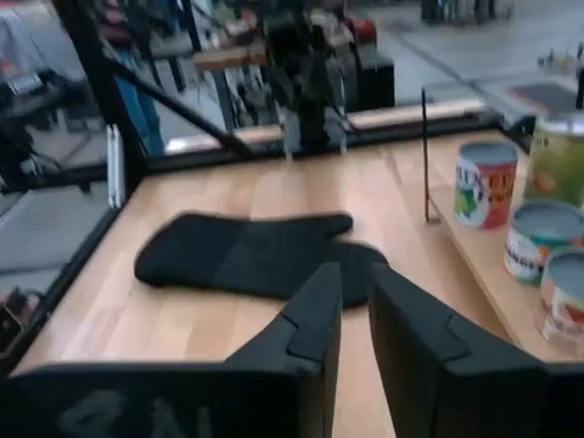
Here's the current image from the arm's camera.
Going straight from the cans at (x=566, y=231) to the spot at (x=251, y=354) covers 14.4 inches.
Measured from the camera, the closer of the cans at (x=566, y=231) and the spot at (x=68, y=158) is the cans at (x=566, y=231).
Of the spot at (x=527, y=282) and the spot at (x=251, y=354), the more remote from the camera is the spot at (x=527, y=282).
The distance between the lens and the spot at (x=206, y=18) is 89.5 inches.
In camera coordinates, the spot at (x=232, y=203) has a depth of 26.4 inches.
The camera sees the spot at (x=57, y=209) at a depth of 110.6 inches.
